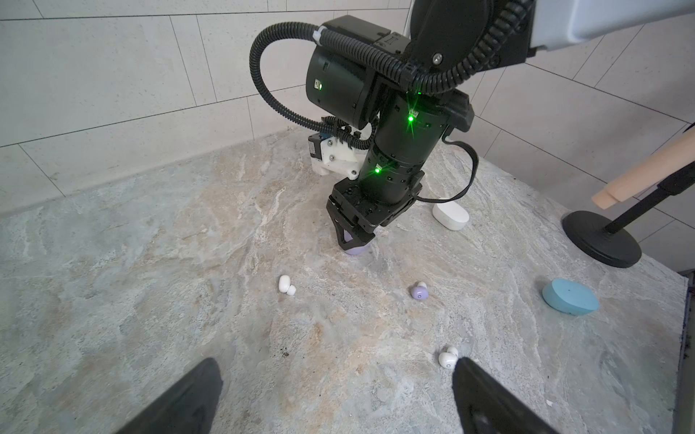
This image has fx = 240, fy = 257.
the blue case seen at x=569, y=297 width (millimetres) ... 45
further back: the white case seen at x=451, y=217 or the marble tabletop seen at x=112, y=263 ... white case
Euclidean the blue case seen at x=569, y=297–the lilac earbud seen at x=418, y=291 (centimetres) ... 21.1
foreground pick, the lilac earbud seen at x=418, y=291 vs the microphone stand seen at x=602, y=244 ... lilac earbud
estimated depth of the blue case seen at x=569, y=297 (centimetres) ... 33.1
